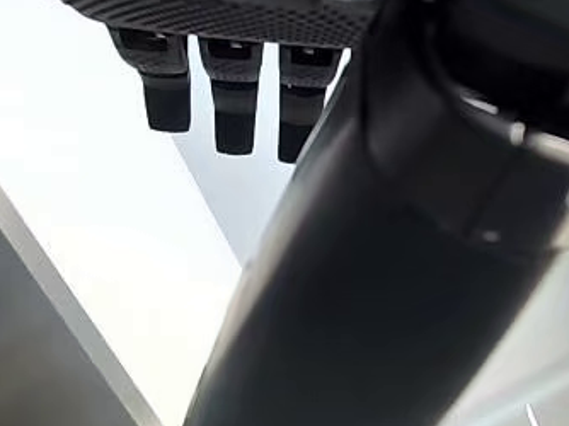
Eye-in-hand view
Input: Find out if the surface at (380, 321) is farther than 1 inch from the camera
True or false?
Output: True
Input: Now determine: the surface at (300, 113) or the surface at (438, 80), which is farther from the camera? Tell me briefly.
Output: It's the surface at (300, 113).
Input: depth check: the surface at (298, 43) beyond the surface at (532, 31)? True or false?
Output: True
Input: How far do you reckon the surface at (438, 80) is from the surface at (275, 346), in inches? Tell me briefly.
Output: It comes to 1.7 inches.
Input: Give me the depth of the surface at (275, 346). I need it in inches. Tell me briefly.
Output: I'd say 3.0 inches.
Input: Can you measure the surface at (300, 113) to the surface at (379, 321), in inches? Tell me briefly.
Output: That's roughly 4.1 inches.
